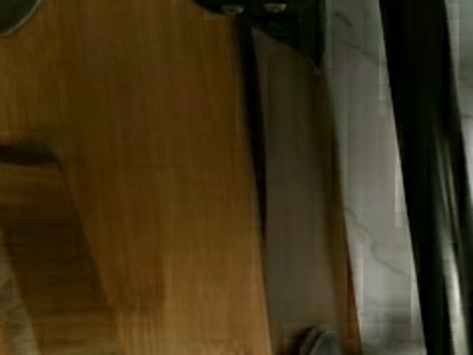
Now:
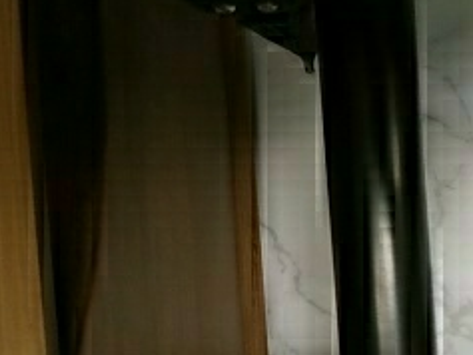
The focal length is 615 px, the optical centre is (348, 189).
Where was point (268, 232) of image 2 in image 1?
[348, 212]
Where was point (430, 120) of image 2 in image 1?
[467, 118]
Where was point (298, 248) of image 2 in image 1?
[373, 222]
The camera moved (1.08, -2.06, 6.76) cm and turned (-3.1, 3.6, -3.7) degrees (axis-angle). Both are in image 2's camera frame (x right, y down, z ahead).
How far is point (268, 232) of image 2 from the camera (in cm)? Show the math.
Same point in image 1: (348, 212)
Lens distortion: small
Corrected for the turn = (348, 212) rotated by (3.1, -3.6, 3.7) degrees = (309, 177)
Disparity in y = 177 - 232 = -55 px
Pixels from centre = 177 - 189 = -12 px
Depth = (focal length * move down - pixels from centre * move ahead) / disparity = (615 * (-2.06) - (-12) * 6.76) / (-55) = (-1266.9 - (-81.12)) / (-55) = -1185.78 / (-55) = 21.6 cm
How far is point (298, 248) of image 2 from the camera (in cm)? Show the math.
Same point in image 1: (373, 222)
Lens distortion: small
Corrected for the turn = (373, 222) rotated by (3.1, -3.6, 3.7) degrees = (333, 189)
Disparity in y = 189 - 248 = -59 px
Pixels from centre = 189 - 189 = 0 px
Depth = (focal length * move down - pixels from centre * move ahead) / disparity = (615 * (-2.06) - 0 * 6.76) / (-59) = (-1266.9 - 0) / (-59) = -1266.9 / (-59) = 21.5 cm
